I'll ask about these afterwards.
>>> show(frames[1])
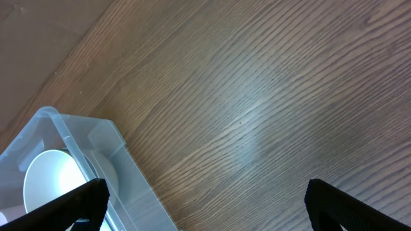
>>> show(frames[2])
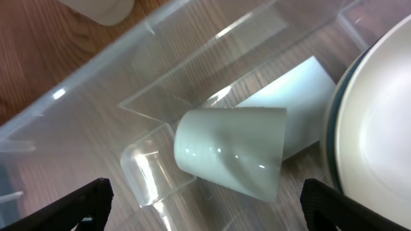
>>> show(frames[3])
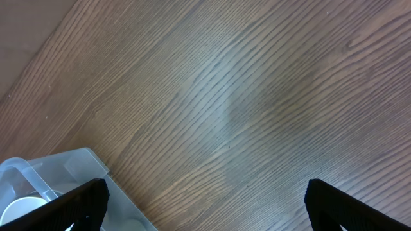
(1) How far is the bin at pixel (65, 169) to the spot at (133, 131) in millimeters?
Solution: About 125 mm.
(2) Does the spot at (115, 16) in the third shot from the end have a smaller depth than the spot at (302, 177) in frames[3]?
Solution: No.
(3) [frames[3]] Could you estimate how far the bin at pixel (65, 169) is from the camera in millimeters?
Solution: About 341 mm.
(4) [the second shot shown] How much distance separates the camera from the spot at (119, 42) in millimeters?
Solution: About 109 mm.
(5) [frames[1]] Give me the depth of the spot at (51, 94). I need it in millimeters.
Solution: About 523 mm.
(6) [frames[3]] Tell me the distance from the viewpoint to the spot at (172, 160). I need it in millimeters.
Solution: About 381 mm.
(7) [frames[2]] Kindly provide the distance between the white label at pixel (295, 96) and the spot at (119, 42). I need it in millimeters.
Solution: About 172 mm.
